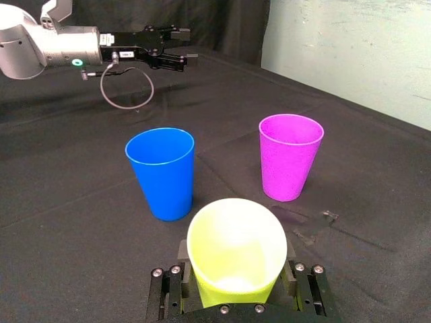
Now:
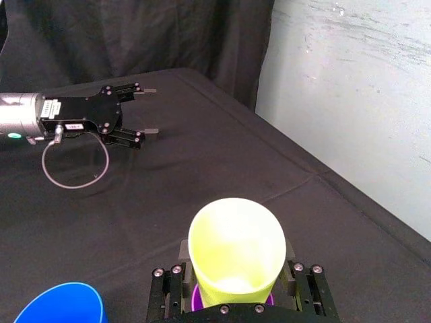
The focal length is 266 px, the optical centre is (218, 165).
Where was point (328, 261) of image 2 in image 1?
[350, 146]
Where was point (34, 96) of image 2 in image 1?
[93, 28]
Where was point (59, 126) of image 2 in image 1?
[115, 52]
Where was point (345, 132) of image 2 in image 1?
[344, 89]
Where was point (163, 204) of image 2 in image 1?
[202, 124]
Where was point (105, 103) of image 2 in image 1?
[150, 37]
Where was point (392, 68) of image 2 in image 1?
[382, 20]
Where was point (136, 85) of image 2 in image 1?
[172, 26]
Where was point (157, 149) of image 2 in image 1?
[185, 94]
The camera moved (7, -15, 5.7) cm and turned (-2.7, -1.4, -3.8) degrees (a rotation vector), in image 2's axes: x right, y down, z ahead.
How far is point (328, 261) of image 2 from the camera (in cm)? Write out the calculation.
In image 1: (350, 146)
Lens distortion: small
With the camera's turn undone = (350, 146) rotated by (2.7, 1.4, 3.8) degrees = (360, 142)
Disparity in y = 142 - 261 = -119 px
Pixels from centre = 142 - 165 = -23 px
Depth = (focal length * move down - pixels from centre * move ahead) / disparity = (266 * (-15) - (-23) * 5.7) / (-119) = (-3990 - (-131.1)) / (-119) = -3858.9 / (-119) = 32.4 cm
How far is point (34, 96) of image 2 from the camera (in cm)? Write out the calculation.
In image 1: (93, 28)
Lens distortion: small
With the camera's turn undone = (93, 28) rotated by (2.7, 1.4, 3.8) degrees = (108, 5)
Disparity in y = 5 - 96 = -91 px
Pixels from centre = 5 - 165 = -160 px
Depth = (focal length * move down - pixels from centre * move ahead) / disparity = (266 * (-15) - (-160) * 5.7) / (-91) = (-3990 - (-912)) / (-91) = -3078 / (-91) = 33.8 cm
